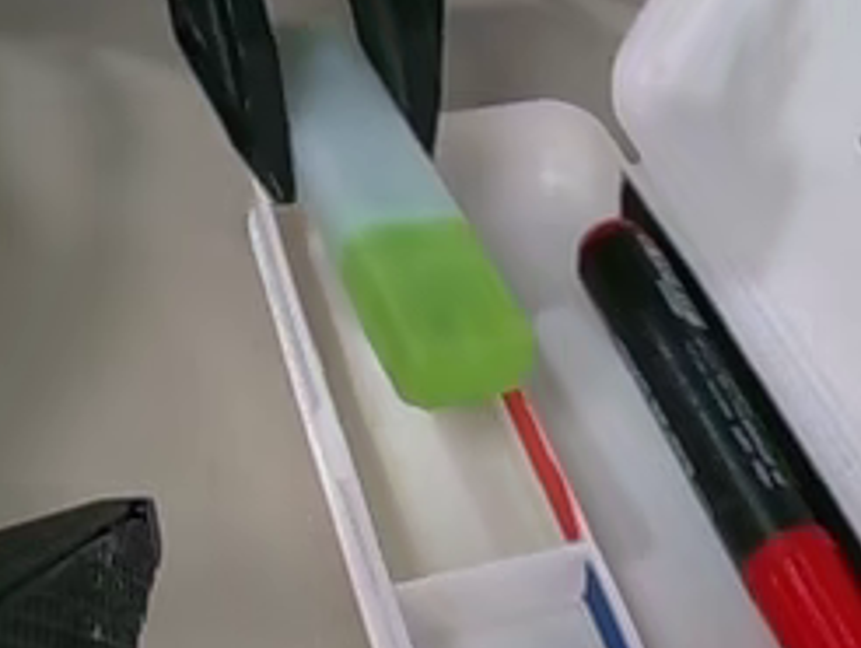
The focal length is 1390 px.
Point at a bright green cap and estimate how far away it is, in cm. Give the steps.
Pixel: (435, 327)
Edge pixels: (394, 224), (482, 399)
Apparent size = sqrt((482 - 394)^2 + (399 - 224)^2) = 196 px
Real size ≈ 4.0 cm
Depth = focal length * real size / apparent size = 1390 * 4.0 / 196 = 28.4 cm
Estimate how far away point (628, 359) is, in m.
0.284
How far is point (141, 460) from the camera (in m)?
0.273
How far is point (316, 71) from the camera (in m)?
0.307
